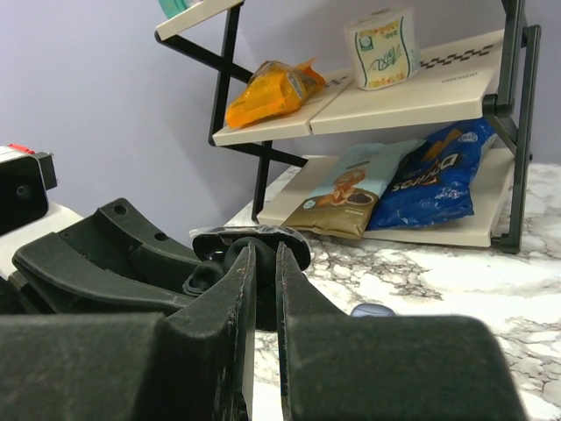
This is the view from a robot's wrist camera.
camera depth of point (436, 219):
48.6 centimetres
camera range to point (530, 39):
47.1 centimetres
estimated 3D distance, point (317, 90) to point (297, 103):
8.4 centimetres
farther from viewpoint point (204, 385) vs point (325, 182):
Point (325, 182)
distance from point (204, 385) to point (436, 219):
48.9 centimetres
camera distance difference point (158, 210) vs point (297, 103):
20.4 centimetres
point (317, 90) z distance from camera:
63.5 centimetres
